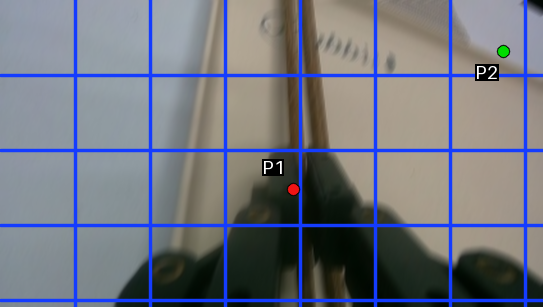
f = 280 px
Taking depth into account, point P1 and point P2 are 0.368 meters apart.
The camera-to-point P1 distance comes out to 0.077 meters.
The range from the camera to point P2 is 0.311 meters.
